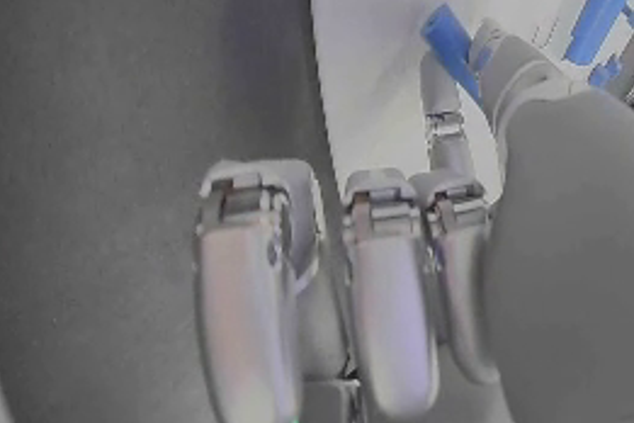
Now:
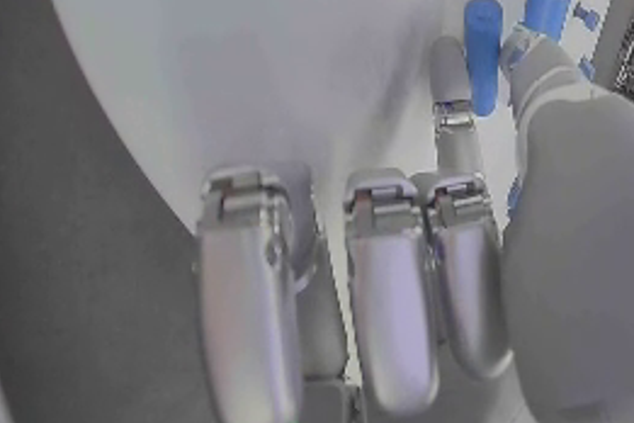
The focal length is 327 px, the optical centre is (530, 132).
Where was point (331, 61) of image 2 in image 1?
out of view
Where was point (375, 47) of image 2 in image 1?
out of view
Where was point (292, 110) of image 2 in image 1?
out of view
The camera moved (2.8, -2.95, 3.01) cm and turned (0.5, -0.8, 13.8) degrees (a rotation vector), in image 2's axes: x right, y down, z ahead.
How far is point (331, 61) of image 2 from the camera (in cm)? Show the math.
In image 1: out of view, so can't triangulate
Depth by eye ≈ 9.4 cm
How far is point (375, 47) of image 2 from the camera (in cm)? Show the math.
In image 1: out of view, so can't triangulate
Depth by eye ≈ 10.8 cm
